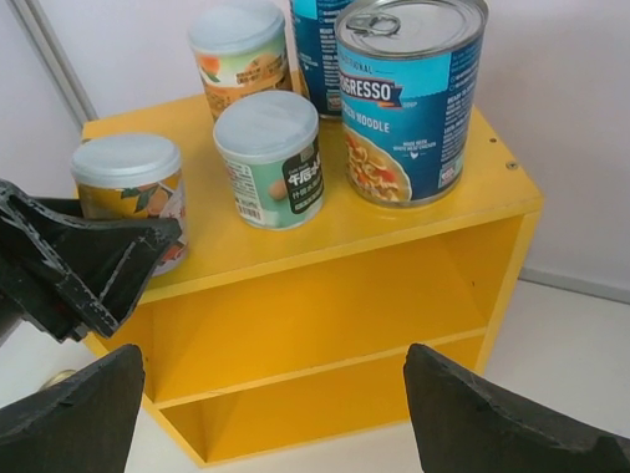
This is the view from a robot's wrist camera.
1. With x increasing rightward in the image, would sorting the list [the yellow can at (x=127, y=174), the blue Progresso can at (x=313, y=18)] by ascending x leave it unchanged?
yes
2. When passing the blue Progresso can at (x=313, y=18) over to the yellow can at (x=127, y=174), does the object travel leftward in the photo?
yes
